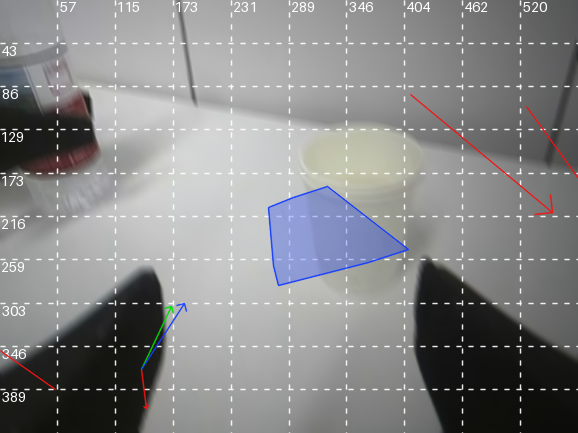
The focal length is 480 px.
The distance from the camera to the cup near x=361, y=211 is 25.4 cm.
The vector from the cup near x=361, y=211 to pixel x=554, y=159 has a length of 27.7 cm.
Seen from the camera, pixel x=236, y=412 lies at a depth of 23.5 cm.
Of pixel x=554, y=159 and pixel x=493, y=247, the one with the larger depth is pixel x=554, y=159.
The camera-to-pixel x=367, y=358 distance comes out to 25.4 cm.
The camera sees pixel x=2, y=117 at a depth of 30.6 cm.
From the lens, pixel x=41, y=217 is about 39.7 cm away.
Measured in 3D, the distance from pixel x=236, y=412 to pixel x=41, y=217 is 25.8 cm.
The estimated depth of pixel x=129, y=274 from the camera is 32.7 cm.
